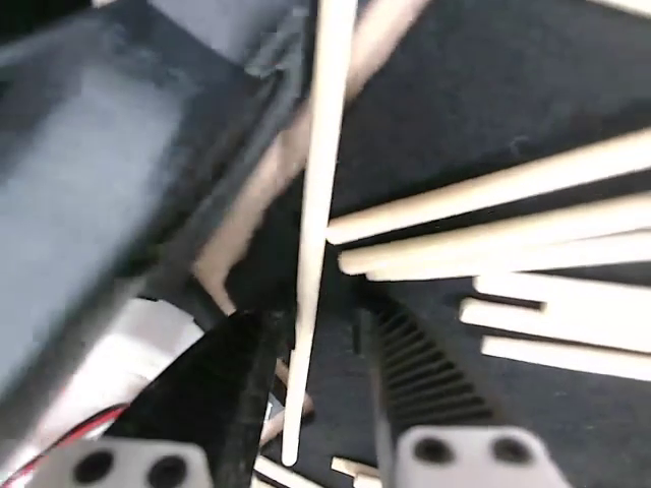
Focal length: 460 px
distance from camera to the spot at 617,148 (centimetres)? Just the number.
7.9

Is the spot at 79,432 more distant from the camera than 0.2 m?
No

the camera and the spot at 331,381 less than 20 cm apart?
Yes

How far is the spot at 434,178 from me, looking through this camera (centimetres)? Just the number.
9.4

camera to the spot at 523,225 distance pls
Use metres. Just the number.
0.092

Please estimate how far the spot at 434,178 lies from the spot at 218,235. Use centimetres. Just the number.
5.8

